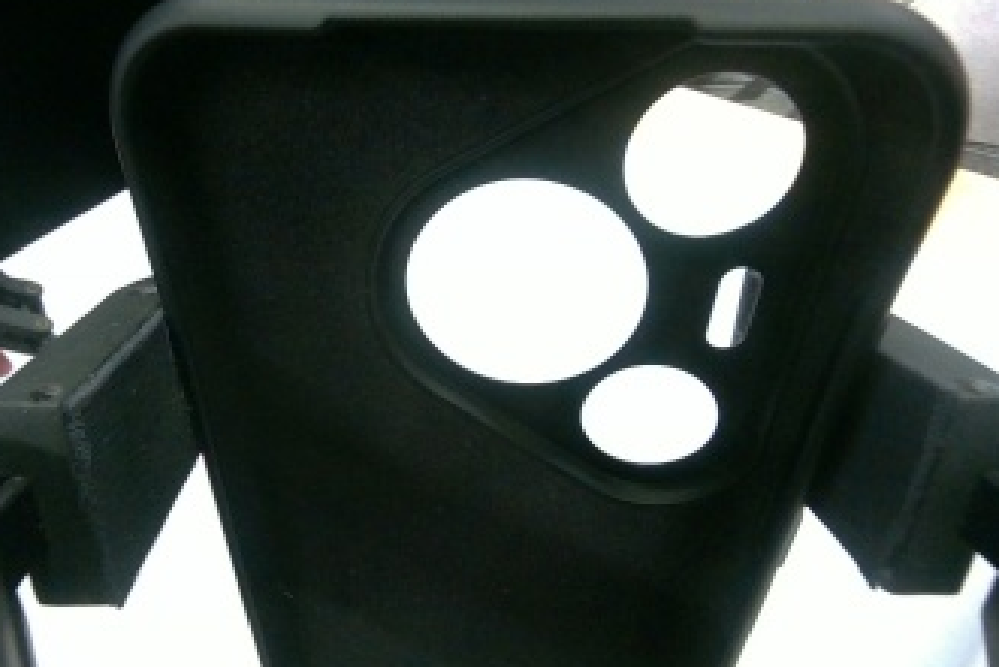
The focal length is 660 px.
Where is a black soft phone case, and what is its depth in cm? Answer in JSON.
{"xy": [460, 550], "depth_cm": 9.3}
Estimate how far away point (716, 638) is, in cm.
9.6
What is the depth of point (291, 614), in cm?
10.2
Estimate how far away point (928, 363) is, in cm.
7.2
